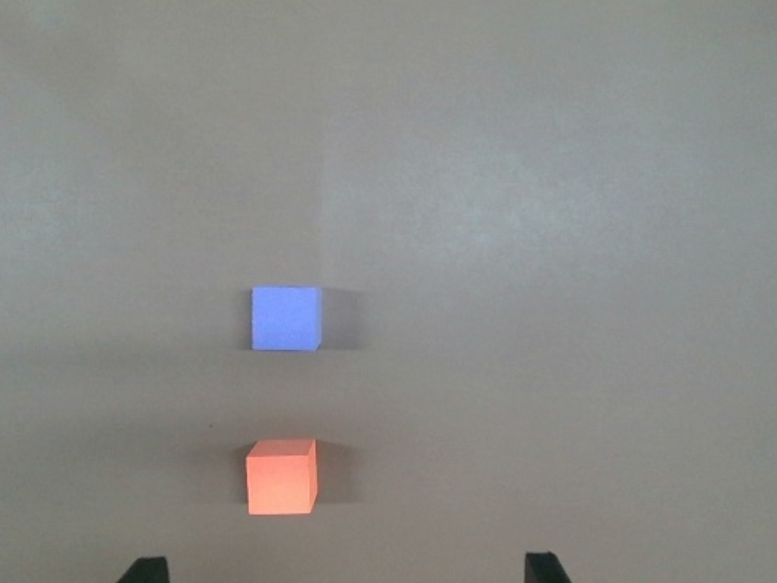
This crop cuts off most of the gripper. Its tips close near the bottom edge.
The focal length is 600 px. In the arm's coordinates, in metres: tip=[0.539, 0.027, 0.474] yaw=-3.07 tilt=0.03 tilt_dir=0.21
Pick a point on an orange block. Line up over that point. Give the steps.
Orange block: at (282, 468)
Going straight down, the gripper lands at: (385, 348)
Gap right in the picture ≈ -0.102 m
Gap up in the picture ≈ -0.111 m
Picture right, in the arm's axes = (cos(yaw), sin(yaw)) = (cos(-3.07), sin(-3.07)) = (-0.997, -0.072)
Picture up, in the arm's axes = (-sin(yaw), cos(yaw)) = (0.072, -0.997)
Move = gap right * picture right + gap up * picture up = -0.102 * (-0.997, -0.072) + (-0.111) * (0.072, -0.997) = (0.094, 0.118) m
Target = tip + move = (0.539, 0.027) + (0.094, 0.118) = (0.633, 0.145) m
Distance to move = sqrt(0.094^2 + 0.118^2) = 0.151 m
Lined up before moving (within 0.02 m)? 0.151 >= 0.02, so no
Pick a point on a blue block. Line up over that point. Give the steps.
Blue block: at (285, 311)
Going straight down, the gripper lands at: (385, 348)
Gap right in the picture ≈ -0.093 m
Gap up in the picture ≈ 0.044 m
Picture right, in the arm's axes = (cos(yaw), sin(yaw)) = (cos(-3.07), sin(-3.07)) = (-0.997, -0.072)
Picture up, in the arm's axes = (-sin(yaw), cos(yaw)) = (0.072, -0.997)
Move = gap right * picture right + gap up * picture up = -0.093 * (-0.997, -0.072) + 0.044 * (0.072, -0.997) = (0.096, -0.037) m
Target = tip + move = (0.539, 0.027) + (0.096, -0.037) = (0.635, -0.010) m
Distance to move = sqrt(0.096^2 + (-0.037)^2) = 0.103 m
Lined up before moving (within 0.02 m)? 0.103 >= 0.02, so no
